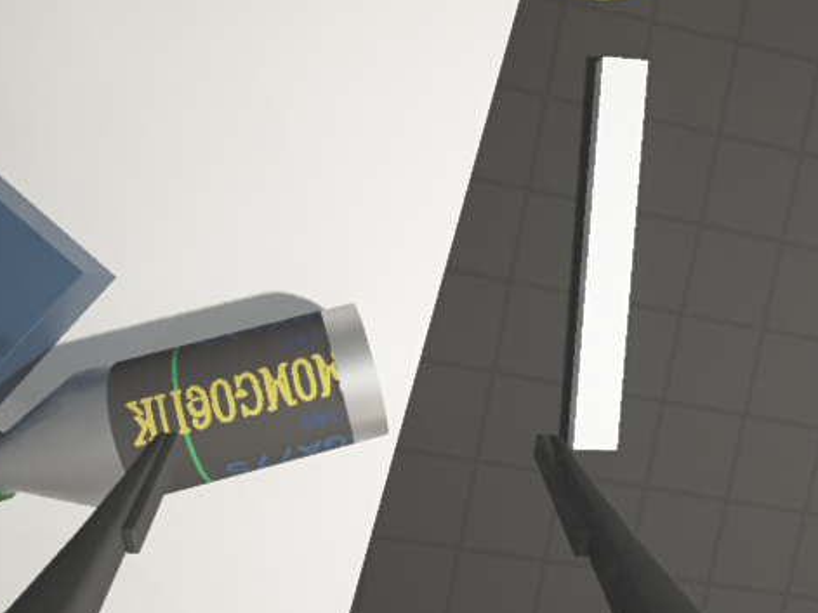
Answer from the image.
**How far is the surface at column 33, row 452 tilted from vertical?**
61 degrees.

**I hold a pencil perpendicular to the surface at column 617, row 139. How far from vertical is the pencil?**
0 degrees.

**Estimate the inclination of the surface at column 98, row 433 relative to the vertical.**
78 degrees.

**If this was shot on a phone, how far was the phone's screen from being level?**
10 degrees.

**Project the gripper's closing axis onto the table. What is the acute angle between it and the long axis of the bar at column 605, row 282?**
88 degrees.

